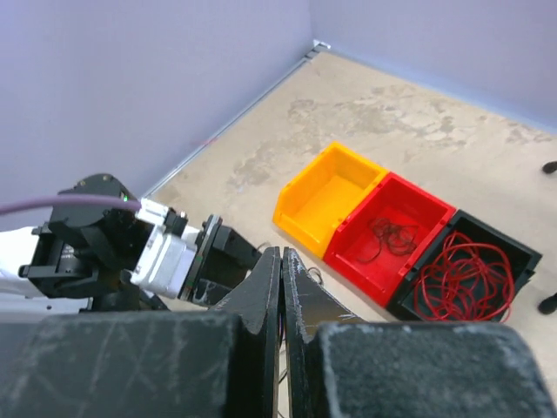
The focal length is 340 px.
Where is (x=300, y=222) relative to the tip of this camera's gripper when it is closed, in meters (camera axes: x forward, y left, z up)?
(0.484, -0.030, 0.003)

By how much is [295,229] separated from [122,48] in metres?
0.449

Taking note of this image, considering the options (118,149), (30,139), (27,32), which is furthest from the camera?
(118,149)

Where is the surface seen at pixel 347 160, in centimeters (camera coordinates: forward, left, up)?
(61.3, -11.1, 9.6)

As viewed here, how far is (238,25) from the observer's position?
0.759 m

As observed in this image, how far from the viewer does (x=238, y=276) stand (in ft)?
1.073

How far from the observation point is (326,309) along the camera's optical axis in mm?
81

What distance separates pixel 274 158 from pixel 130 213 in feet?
1.538

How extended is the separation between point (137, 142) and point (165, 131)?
0.223ft

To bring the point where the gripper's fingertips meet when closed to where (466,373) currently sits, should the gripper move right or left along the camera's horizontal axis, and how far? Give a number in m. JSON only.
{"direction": "right", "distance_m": 0.017}

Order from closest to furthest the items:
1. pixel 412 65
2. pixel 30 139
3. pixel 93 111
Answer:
1. pixel 30 139
2. pixel 93 111
3. pixel 412 65

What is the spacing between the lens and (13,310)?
41.6cm

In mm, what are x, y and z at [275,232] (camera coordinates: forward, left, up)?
(636, 18, -33)

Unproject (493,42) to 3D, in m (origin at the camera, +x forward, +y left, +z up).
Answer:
(0.632, -0.390, 0.321)

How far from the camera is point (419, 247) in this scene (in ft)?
1.595

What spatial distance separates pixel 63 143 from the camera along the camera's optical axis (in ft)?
2.019

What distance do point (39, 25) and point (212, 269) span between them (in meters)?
0.497

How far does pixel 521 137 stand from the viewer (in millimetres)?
643

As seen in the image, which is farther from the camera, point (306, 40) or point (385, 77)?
point (306, 40)

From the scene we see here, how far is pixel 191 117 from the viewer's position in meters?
0.795

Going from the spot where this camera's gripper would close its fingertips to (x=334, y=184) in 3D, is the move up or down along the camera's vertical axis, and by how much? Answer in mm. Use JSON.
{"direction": "up", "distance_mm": 76}

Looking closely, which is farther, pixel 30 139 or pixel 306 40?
pixel 306 40

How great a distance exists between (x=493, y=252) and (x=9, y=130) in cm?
77.4

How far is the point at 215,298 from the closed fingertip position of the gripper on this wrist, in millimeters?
164

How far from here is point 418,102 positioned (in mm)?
741

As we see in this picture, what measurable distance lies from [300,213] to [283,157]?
154 millimetres
